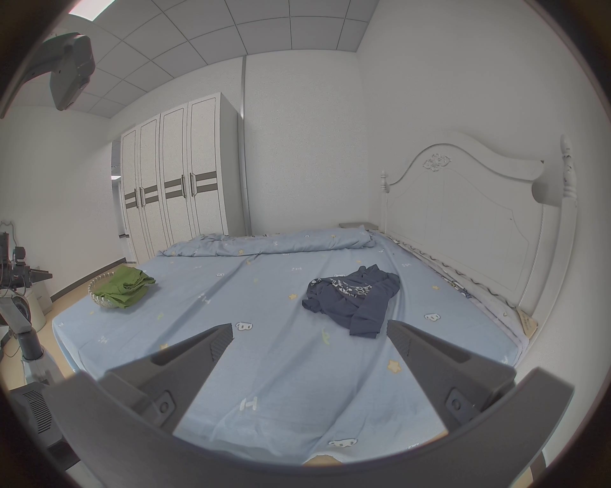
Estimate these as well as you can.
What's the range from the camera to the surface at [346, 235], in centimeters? 109.5 centimeters
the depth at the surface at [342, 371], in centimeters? 29.1 centimeters
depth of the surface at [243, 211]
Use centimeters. 198.3 centimeters
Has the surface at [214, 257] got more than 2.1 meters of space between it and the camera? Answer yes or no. no
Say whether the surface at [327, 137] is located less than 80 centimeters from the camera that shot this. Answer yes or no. no
